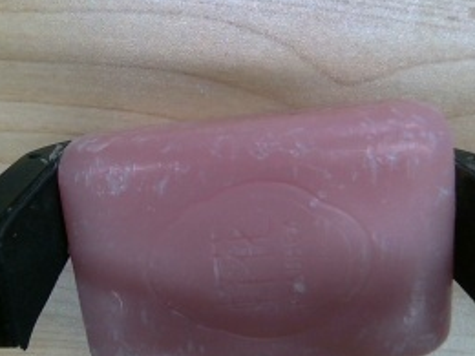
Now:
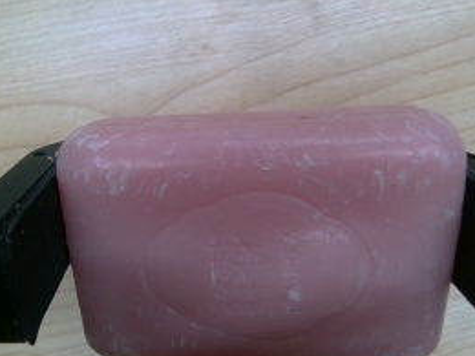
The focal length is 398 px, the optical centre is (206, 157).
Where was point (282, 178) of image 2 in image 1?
moved
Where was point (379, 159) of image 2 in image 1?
moved
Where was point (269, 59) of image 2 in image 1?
out of view
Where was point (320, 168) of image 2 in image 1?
moved
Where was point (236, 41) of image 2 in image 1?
out of view
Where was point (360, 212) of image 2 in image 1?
moved
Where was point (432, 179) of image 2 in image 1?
moved
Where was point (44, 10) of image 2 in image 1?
out of view
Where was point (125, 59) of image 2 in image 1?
out of view
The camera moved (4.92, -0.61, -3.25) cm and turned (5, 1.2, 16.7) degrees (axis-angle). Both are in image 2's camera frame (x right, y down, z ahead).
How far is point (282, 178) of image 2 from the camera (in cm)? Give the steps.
In image 1: it moved, so can't triangulate
Depth ~ 7.1 cm
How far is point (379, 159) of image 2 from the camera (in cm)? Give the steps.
In image 1: it moved, so can't triangulate
Depth ~ 6.9 cm
